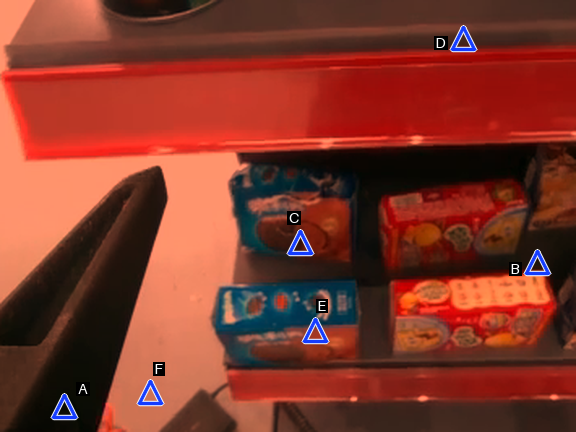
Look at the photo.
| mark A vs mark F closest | Mark A. |
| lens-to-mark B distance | 57.7 centimetres. |
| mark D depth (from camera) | 21.1 centimetres. |
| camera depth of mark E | 49.4 centimetres. |
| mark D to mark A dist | 19.3 centimetres. |
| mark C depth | 60.8 centimetres. |
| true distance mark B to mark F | 85.2 centimetres. |
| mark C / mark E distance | 13.8 centimetres. |
